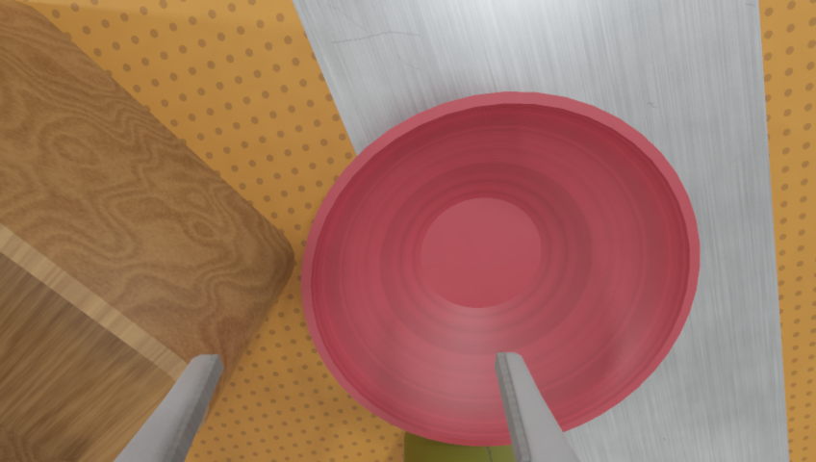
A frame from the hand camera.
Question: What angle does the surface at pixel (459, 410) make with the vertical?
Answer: 38 deg.

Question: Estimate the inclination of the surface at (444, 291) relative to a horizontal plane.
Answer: 1 deg.

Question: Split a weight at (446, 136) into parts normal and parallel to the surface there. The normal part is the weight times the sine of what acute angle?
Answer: 44 deg.

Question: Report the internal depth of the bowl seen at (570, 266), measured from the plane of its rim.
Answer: 48 millimetres.

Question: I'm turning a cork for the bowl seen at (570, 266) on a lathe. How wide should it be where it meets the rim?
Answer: 171 millimetres.

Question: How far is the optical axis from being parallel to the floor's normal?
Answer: 21 deg.

